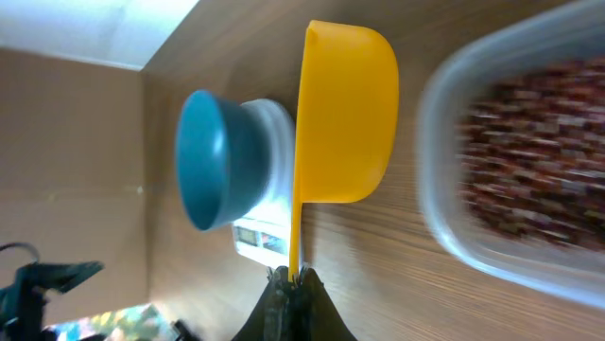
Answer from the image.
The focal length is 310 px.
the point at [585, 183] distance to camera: 0.142 m
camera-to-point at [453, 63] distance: 0.159 m
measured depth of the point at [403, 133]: 0.268 m
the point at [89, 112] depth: 0.986 m
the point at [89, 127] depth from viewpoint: 0.986 m
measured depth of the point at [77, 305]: 0.955 m
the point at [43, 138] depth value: 0.913 m
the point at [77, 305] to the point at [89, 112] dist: 0.613 m
